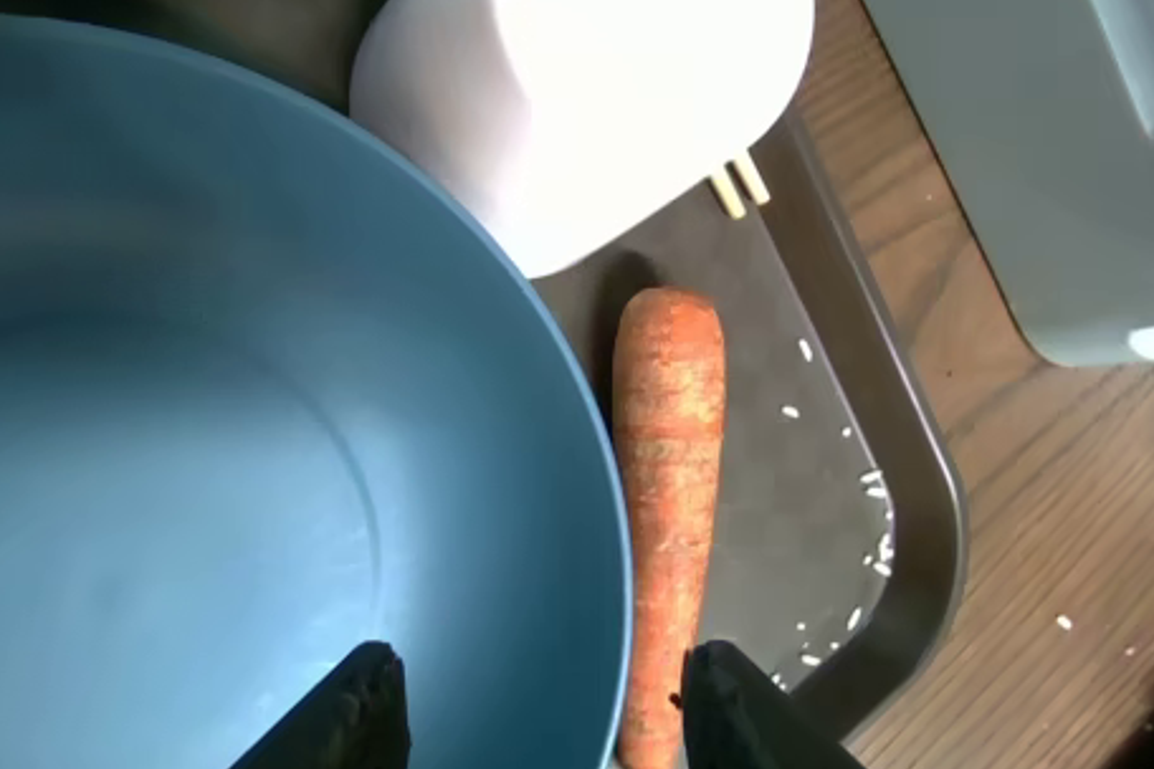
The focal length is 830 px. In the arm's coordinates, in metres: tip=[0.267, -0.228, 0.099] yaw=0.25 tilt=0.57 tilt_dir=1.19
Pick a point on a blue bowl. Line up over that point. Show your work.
Blue bowl: at (102, 443)
Spot straight below the gripper: (375, 534)
Offset right in the image ≈ -0.058 m
Offset up in the image ≈ 0.021 m
Image right, in the arm's axes = (cos(yaw), sin(yaw)) = (cos(0.25), sin(0.25)) = (0.969, 0.247)
Image up, in the arm's axes = (-sin(yaw), cos(yaw)) = (-0.247, 0.969)
Move = offset right × image right + offset up × image up = -0.058 × (0.969, 0.247) + 0.021 × (-0.247, 0.969) = (-0.061, 0.006) m
New position = tip + move = (0.267, -0.228) + (-0.061, 0.006) = (0.206, -0.222) m
Length of the move = √((-0.061)² + 0.006²) = 0.061 m
Already lined up (within 0.02 m)? 0.061 ≥ 0.02, so no
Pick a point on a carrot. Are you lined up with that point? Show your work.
Carrot: at (666, 507)
Spot straight below the gripper: (375, 534)
Offset right in the image ≈ 0.064 m
Offset up in the image ≈ 0.006 m
Image right, in the arm's axes = (cos(yaw), sin(yaw)) = (cos(0.25), sin(0.25)) = (0.969, 0.247)
Image up, in the arm's axes = (-sin(yaw), cos(yaw)) = (-0.247, 0.969)
Move = offset right × image right + offset up × image up = 0.064 × (0.969, 0.247) + 0.006 × (-0.247, 0.969) = (0.061, 0.022) m
New position = tip + move = (0.267, -0.228) + (0.061, 0.022) = (0.328, -0.206) m
Length of the move = √(0.061² + 0.022²) = 0.065 m
Lined up (within 0.02 m)? 0.065 ≥ 0.02, so no
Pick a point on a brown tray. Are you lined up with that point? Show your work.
Brown tray: at (932, 484)
Spot straight below the gripper: (375, 534)
Offset right in the image ≈ 0.157 m
Offset up in the image ≈ 0.008 m
Image right, in the arm's axes = (cos(yaw), sin(yaw)) = (cos(0.25), sin(0.25)) = (0.969, 0.247)
Image up, in the arm's axes = (-sin(yaw), cos(yaw)) = (-0.247, 0.969)
Move = offset right × image right + offset up × image up = 0.157 × (0.969, 0.247) + 0.008 × (-0.247, 0.969) = (0.150, 0.047) m
New position = tip + move = (0.267, -0.228) + (0.150, 0.047) = (0.417, -0.181) m
Length of the move = √(0.150² + 0.047²) = 0.157 m
Lined up (within 0.02 m)? 0.157 ≥ 0.02, so no
